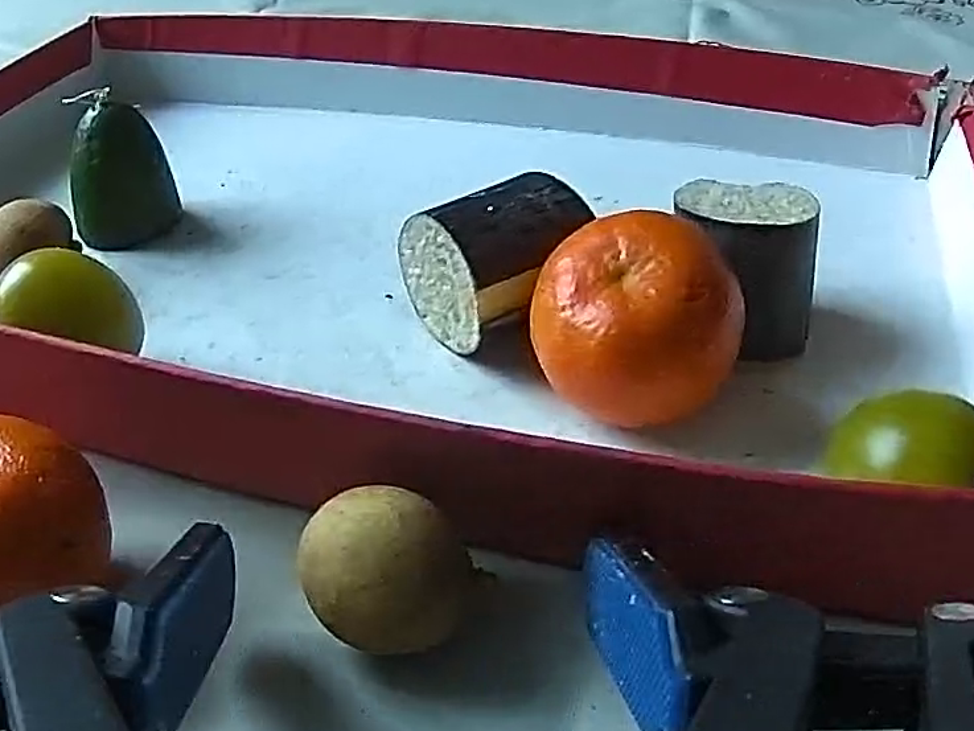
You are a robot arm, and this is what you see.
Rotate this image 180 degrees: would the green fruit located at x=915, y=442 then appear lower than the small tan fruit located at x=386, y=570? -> yes
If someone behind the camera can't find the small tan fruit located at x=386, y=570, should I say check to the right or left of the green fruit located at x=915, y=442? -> left
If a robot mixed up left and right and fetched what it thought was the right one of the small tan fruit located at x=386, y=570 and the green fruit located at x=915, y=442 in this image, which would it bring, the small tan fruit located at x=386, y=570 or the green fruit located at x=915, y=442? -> the small tan fruit
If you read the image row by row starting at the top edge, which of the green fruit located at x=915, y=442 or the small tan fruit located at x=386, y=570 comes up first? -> the green fruit
